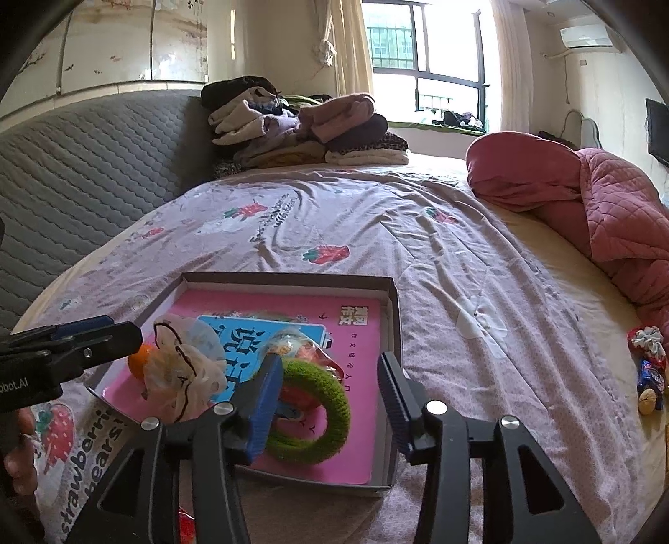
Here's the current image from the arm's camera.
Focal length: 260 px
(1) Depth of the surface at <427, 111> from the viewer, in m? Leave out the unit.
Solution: 2.264
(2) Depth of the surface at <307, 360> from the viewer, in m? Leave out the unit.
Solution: 0.174
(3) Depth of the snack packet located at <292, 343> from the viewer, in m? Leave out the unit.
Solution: 0.188
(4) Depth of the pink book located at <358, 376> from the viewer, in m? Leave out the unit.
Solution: 0.217
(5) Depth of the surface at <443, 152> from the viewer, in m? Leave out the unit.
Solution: 2.252
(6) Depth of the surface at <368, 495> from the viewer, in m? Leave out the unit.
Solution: 0.126
